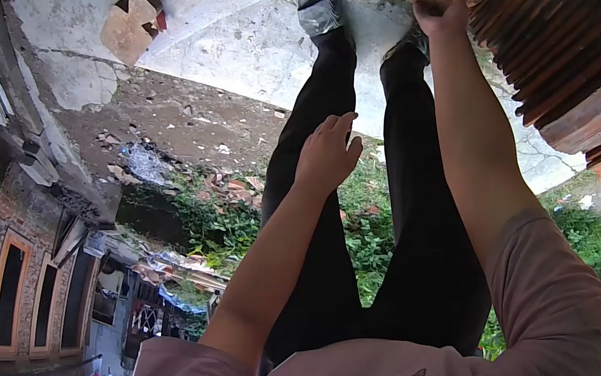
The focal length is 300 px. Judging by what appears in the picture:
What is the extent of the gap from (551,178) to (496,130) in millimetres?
1385

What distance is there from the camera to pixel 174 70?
1.007 m

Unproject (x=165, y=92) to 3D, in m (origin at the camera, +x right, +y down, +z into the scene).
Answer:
(-0.587, -0.390, 1.157)

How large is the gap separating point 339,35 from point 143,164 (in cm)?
148.0

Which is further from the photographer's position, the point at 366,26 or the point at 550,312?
the point at 366,26

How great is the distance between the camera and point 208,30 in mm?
833

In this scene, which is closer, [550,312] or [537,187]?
[550,312]

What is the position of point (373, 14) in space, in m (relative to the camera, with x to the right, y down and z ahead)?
(0.192, -0.479, 0.720)

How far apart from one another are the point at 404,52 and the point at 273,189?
52.9 cm

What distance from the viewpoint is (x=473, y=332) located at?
1.489ft

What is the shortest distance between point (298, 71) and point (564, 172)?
1.426 m

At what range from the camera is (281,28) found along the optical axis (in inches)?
31.53

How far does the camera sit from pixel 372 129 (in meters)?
1.132

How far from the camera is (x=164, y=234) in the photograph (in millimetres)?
2007

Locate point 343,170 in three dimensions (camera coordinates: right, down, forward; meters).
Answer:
(0.070, -0.029, 0.490)

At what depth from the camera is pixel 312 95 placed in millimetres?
658

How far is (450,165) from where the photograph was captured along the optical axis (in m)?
0.357

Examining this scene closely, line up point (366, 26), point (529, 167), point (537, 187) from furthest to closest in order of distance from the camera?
point (537, 187), point (529, 167), point (366, 26)

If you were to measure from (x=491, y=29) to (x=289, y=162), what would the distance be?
1.643ft

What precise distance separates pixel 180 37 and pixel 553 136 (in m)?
0.967

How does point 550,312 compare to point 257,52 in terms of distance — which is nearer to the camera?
point 550,312

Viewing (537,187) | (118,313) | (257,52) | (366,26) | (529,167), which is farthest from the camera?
(118,313)

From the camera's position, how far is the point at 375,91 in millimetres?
961
